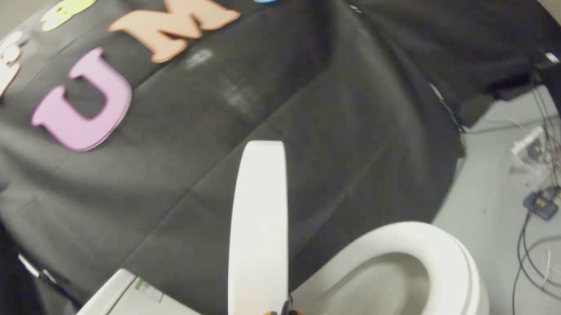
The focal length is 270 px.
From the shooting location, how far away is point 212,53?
71.2 cm

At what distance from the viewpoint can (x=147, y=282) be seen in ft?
1.845

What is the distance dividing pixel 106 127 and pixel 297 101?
54.6 centimetres

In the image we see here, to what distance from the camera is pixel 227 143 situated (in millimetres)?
698

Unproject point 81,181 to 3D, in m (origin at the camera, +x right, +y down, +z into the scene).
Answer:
(-0.541, 0.038, 0.581)

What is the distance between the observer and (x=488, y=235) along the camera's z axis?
0.524 meters

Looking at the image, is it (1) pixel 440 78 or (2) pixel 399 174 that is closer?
(2) pixel 399 174

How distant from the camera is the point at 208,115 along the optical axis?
2.274 feet

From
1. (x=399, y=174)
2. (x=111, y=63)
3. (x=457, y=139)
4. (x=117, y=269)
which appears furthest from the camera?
(x=457, y=139)

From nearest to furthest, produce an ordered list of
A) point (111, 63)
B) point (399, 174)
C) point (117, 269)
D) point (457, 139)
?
point (117, 269)
point (111, 63)
point (399, 174)
point (457, 139)

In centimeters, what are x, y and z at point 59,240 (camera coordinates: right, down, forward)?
(-61.2, 21.1, 51.0)

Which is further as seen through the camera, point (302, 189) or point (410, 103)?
point (410, 103)

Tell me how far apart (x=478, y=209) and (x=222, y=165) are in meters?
0.763

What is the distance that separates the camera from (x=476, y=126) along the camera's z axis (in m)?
0.946

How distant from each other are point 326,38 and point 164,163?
0.701 metres

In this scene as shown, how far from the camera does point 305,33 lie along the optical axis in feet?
2.698

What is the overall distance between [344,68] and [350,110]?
0.180 meters

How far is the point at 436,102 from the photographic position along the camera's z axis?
3.165 feet

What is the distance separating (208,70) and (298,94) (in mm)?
272

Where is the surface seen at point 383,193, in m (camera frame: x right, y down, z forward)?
(0.326, 0.120, 0.797)

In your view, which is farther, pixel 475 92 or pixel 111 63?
pixel 475 92

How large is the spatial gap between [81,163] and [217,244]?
469 mm

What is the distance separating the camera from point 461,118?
97.4 cm
